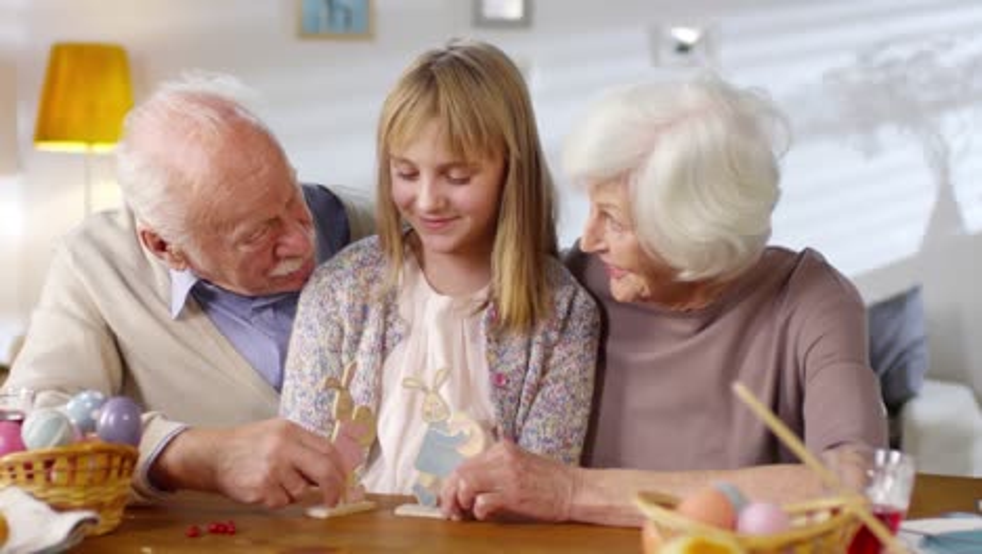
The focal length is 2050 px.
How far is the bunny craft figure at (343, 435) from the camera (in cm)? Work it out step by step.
Edges: (346, 365), (343, 516)
Real size ≈ 15.5 cm
Size in pixels = √((346 − 343)² + (516 − 365)²) = 151 px
Depth = focal length × real size ÷ size in pixels = 2050 × 15.5 ÷ 151 = 210.4 cm
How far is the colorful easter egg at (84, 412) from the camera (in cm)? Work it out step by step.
Edges: (98, 391), (82, 435)
Real size ≈ 4.6 cm
Size in pixels = √((98 − 82)² + (435 − 391)²) = 47 px
Depth = focal length × real size ÷ size in pixels = 2050 × 4.6 ÷ 47 = 200.6 cm
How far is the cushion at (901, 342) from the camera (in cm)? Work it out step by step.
Edges: (888, 298), (898, 412)
Real size ≈ 24.8 cm
Size in pixels = √((898 − 888)² + (412 − 298)²) = 114 px
Depth = focal length × real size ÷ size in pixels = 2050 × 24.8 ÷ 114 = 446.0 cm
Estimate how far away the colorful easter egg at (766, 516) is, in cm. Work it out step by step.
Edges: (737, 517), (789, 520)
Real size ≈ 4.1 cm
Size in pixels = √((789 − 737)² + (520 − 517)²) = 52 px
Depth = focal length × real size ÷ size in pixels = 2050 × 4.1 ÷ 52 = 161.6 cm
